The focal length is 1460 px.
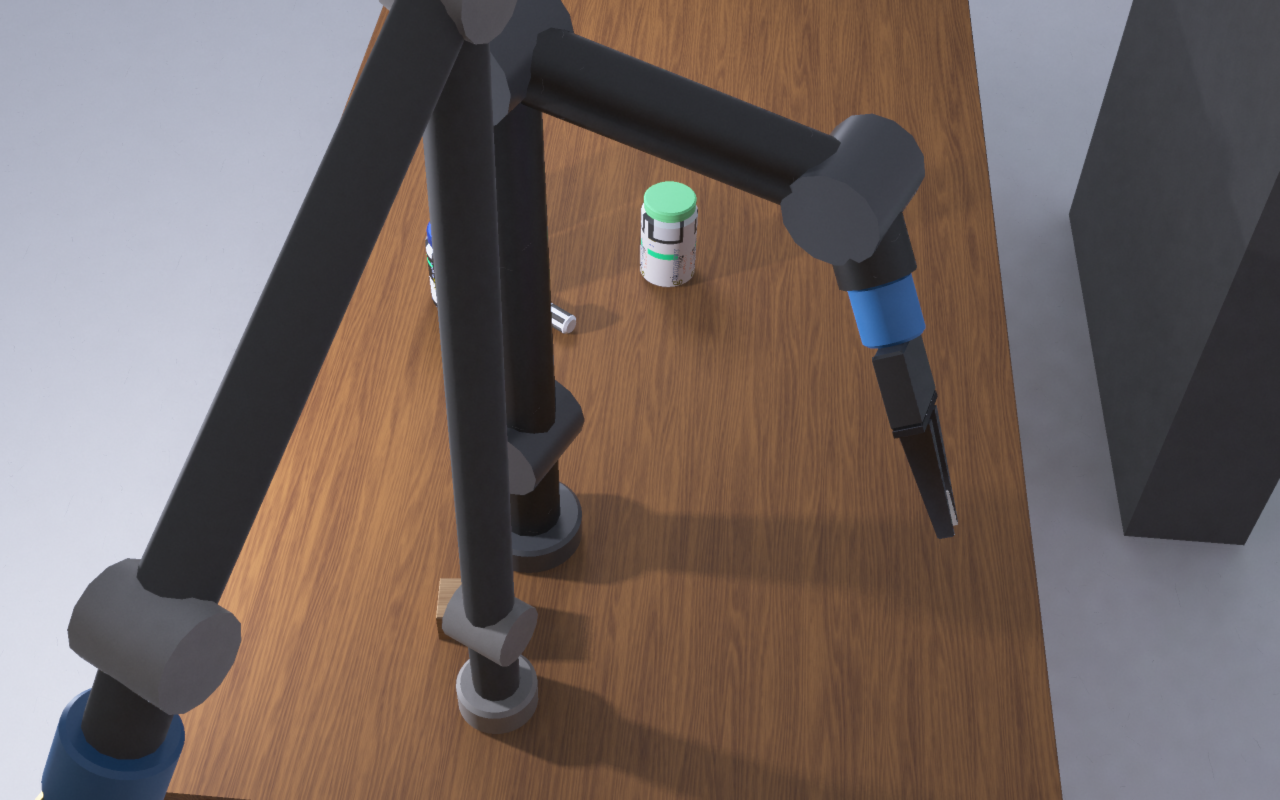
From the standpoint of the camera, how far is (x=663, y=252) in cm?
169.7

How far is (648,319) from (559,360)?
123 mm

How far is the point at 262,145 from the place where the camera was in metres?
3.096

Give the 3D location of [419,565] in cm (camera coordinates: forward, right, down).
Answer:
(146.2, -22.1, 16.6)

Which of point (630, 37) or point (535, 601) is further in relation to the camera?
point (630, 37)

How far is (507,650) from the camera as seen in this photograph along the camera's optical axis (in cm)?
124.1

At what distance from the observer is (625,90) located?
1.045m

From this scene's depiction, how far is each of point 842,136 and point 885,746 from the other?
57.5cm

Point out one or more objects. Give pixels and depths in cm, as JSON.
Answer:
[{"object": "jar", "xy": [668, 234], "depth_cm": 167.6}]

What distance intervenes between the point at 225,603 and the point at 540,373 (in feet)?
1.359

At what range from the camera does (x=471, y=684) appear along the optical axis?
1.330m

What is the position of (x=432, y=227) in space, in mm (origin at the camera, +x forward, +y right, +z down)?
(939, -134, -111)

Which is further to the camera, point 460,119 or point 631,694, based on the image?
point 631,694

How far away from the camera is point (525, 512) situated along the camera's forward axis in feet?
4.651

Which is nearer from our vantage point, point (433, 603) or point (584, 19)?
point (433, 603)

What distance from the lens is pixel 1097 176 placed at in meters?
2.768

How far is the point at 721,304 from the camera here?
1.726 m

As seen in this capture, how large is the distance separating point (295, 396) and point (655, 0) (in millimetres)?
1547
